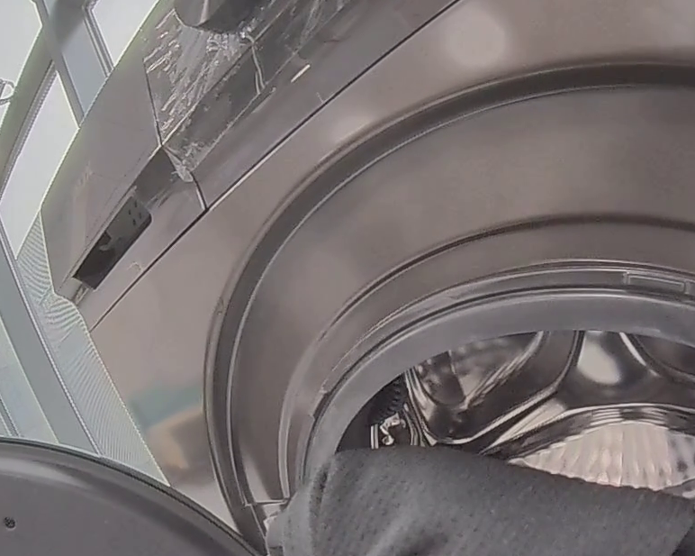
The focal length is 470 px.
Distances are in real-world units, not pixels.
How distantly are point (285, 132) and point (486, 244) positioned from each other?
96 mm

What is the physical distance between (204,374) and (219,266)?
0.079 metres

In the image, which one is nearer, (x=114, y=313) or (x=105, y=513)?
(x=105, y=513)

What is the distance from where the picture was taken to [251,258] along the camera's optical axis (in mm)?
231

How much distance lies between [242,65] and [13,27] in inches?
92.07

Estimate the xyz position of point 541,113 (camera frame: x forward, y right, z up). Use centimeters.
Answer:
(14.6, 6.5, 5.6)

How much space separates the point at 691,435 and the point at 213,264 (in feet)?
1.568

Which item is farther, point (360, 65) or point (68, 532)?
point (68, 532)

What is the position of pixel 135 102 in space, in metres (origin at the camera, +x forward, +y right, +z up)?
(0.242, -0.119, 0.100)

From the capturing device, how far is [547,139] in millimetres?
148

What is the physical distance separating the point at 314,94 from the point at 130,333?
0.742 ft

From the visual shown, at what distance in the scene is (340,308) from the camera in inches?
8.64

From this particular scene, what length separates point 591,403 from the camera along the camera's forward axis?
1.442 ft

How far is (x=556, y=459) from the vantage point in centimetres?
48.2

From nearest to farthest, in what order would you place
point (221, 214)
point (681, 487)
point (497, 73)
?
1. point (497, 73)
2. point (221, 214)
3. point (681, 487)

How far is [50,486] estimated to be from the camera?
0.248m

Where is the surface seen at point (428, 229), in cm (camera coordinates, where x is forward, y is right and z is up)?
(18.4, 3.2, 1.9)

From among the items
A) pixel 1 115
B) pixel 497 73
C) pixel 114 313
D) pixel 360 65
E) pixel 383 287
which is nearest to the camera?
pixel 497 73

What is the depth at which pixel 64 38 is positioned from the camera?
4.501 feet

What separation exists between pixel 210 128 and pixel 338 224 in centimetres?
7.9

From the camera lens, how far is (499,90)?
148mm

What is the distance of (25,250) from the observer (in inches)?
84.89

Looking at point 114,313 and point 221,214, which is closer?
point 221,214
